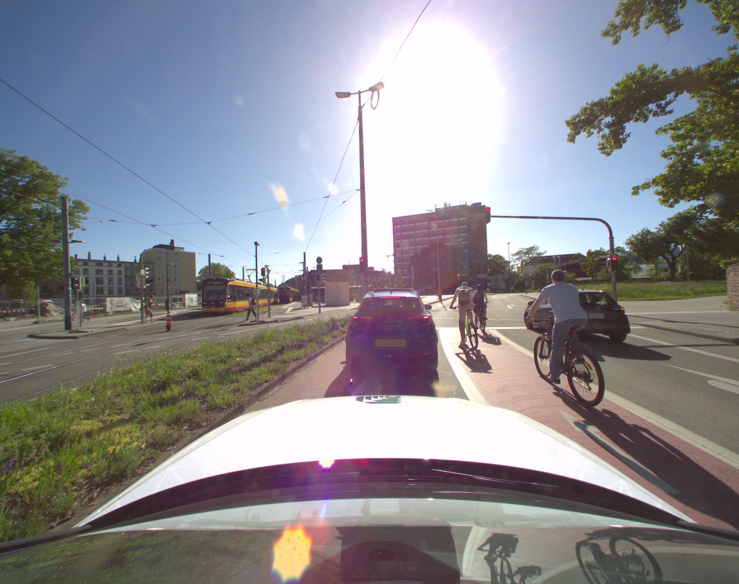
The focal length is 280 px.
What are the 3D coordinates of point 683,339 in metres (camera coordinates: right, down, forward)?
(8.91, 1.39, 7.98)

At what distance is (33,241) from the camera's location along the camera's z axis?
32.7 m

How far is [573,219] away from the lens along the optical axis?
600 inches

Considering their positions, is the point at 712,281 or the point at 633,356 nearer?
the point at 633,356

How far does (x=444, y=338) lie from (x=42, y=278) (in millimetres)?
49821

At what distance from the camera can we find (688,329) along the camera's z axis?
29.6 ft

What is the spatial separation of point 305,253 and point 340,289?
8.52 meters

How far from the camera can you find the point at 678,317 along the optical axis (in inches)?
479

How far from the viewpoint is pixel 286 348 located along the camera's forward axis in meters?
6.39

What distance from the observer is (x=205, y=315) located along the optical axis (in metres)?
26.2

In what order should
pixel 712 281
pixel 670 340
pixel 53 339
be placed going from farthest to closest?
pixel 712 281 > pixel 53 339 > pixel 670 340

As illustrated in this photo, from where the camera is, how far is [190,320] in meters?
20.3

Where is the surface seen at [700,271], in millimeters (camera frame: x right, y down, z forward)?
(82414, -4741, 70019)

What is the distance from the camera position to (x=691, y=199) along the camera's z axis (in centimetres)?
1169

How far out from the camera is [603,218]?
49.4 ft

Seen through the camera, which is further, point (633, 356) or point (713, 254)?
point (713, 254)

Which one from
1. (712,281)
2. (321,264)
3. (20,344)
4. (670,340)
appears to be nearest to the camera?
(670,340)

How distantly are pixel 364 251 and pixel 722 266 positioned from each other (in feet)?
70.5

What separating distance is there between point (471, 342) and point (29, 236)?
50959 mm

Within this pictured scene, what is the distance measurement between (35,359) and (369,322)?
10.1 m

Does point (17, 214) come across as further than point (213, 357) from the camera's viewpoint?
Yes

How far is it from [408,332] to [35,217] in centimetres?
5638

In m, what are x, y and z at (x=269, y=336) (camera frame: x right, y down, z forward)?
(-3.06, 1.32, 8.03)
